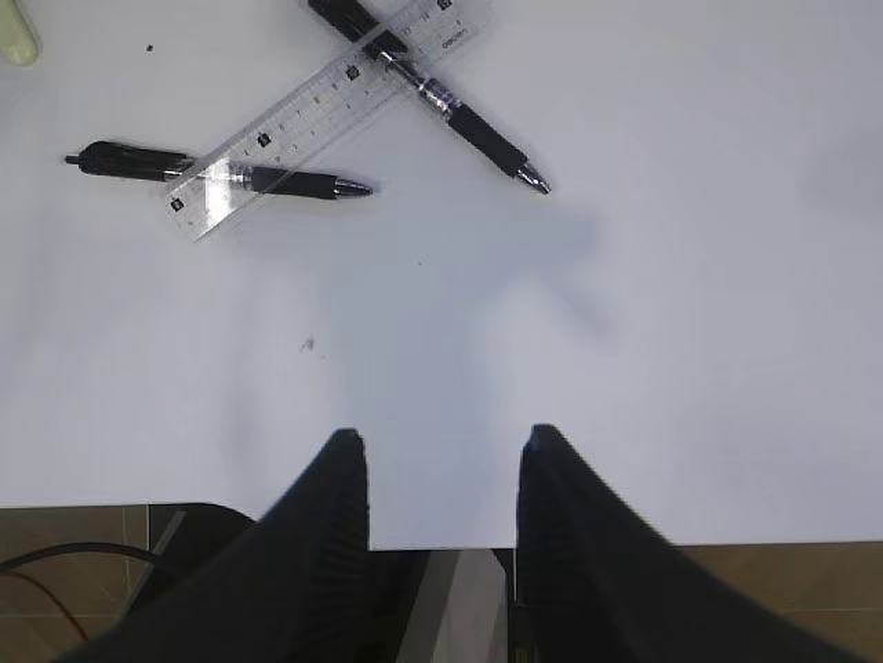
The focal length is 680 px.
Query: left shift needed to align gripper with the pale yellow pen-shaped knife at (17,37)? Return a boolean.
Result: true
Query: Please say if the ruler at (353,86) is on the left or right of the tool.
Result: left
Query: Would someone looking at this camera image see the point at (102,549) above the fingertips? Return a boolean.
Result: false
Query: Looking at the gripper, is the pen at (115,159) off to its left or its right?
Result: left
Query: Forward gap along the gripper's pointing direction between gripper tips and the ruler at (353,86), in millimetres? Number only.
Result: 215
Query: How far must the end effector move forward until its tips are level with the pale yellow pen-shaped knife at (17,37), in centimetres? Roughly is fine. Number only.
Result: 25
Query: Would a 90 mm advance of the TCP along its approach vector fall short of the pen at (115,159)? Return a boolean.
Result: true
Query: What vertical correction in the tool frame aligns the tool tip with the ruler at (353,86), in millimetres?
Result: up by 37
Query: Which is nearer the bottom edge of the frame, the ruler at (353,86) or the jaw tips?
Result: the jaw tips
